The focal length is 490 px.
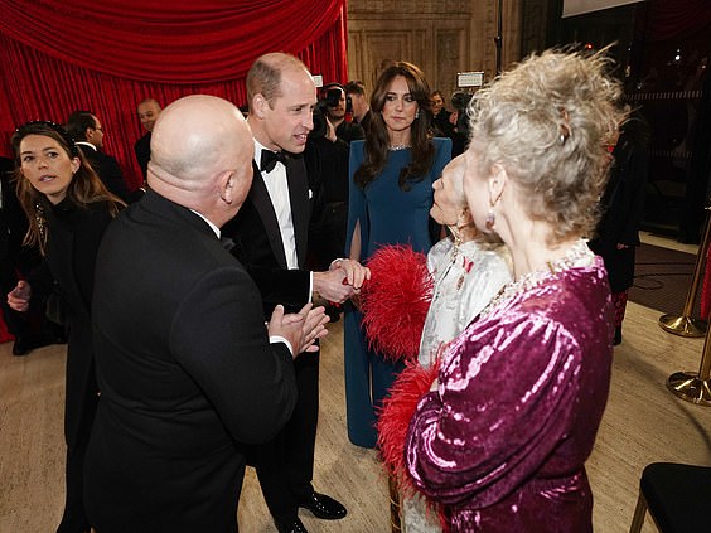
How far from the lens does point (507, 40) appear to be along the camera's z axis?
850 centimetres

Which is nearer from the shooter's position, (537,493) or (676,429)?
(537,493)

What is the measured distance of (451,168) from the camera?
5.62ft

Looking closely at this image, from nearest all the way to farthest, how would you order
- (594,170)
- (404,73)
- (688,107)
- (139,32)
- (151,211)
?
(594,170)
(151,211)
(404,73)
(139,32)
(688,107)

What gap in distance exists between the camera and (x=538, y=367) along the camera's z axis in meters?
0.95

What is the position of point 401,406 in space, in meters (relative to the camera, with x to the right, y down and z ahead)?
(0.12, 0.37, 1.30)

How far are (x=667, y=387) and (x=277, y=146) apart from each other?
3.12m

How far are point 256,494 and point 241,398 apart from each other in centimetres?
179

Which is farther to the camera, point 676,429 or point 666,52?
point 666,52

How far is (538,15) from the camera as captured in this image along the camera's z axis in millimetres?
8460

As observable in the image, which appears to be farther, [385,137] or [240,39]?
[240,39]

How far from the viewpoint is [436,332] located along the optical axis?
168 centimetres

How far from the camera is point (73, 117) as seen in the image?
4.28m

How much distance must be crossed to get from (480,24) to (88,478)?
343 inches

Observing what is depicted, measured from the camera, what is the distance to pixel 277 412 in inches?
48.1

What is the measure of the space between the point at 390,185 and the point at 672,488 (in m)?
1.74

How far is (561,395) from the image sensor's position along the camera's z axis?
963 mm

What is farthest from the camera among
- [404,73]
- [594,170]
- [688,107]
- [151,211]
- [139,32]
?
[688,107]

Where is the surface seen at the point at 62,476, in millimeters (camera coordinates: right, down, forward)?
(-1729, 1241, 2848)

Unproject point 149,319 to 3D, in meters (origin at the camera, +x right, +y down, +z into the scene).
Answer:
(-0.47, 0.12, 1.12)

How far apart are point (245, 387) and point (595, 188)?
868 mm

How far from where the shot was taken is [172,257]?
3.64ft

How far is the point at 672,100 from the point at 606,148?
24.4 feet
